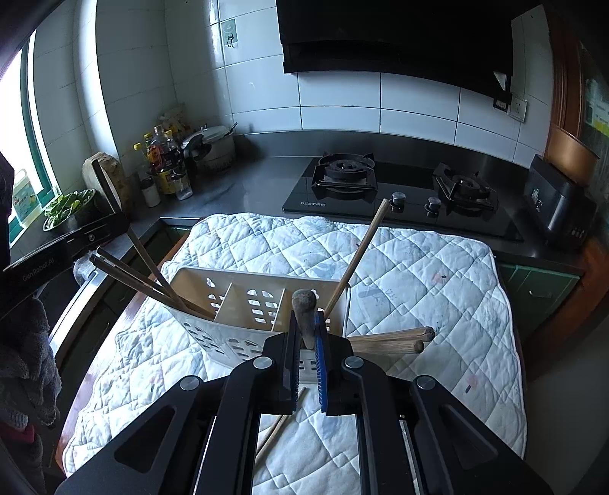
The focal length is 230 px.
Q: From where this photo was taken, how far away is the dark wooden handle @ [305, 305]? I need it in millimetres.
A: ~109 millimetres.
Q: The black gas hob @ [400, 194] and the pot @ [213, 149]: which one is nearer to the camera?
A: The black gas hob.
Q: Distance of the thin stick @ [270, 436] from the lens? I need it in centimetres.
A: ~22.7 centimetres.
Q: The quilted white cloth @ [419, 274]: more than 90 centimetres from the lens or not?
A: No.
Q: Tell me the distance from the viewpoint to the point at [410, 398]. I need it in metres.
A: ~0.065 metres.
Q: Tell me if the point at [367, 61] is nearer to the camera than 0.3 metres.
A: No.
